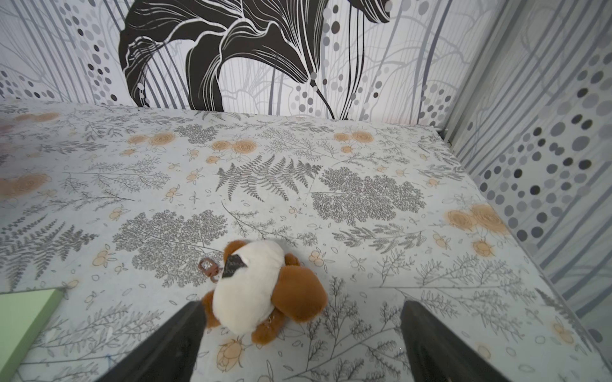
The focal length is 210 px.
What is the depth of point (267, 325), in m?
0.162
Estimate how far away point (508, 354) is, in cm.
17.1
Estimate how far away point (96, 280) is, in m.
0.202
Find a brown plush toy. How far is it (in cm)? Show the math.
Pixel: (266, 289)
Endpoints: (221, 276), (314, 317)
Size in pixels = sqrt((314 - 221)^2 + (317 - 276)^2) = 102 px
Real size: about 7.9 cm
Distance from the camera = focal length * real size / size in pixels = 210 * 7.9 / 102 = 16.3 cm
